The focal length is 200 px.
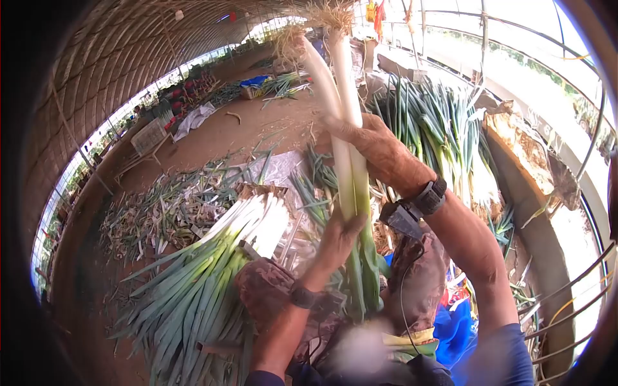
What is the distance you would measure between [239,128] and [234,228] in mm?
1989

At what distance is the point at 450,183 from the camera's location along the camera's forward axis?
0.831 meters

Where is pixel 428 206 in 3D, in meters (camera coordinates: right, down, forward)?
(0.140, 0.014, 0.236)

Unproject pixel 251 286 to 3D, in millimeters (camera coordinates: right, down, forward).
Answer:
(-177, 222, 430)

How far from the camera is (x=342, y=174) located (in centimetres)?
30.9

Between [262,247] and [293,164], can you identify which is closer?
[262,247]

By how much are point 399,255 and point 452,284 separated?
1.622 ft

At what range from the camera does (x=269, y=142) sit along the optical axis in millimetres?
1842

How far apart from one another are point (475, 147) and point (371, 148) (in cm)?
102.0

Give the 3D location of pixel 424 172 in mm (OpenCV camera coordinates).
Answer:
(130, -31, 227)

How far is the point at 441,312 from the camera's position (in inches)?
23.13

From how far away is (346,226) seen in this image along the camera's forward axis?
1.122 feet

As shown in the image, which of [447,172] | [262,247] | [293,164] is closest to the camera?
[262,247]

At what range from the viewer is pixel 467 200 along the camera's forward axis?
2.573ft

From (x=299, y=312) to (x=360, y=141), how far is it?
299 mm

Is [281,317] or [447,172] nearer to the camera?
[281,317]

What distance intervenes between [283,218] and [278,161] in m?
0.883

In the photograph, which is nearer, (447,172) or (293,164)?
(447,172)

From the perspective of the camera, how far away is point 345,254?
1.069 ft

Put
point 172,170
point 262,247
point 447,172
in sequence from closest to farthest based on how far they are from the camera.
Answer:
point 262,247
point 447,172
point 172,170

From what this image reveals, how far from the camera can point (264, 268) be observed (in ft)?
1.502

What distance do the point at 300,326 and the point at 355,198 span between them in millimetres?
258

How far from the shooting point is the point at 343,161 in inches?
11.72
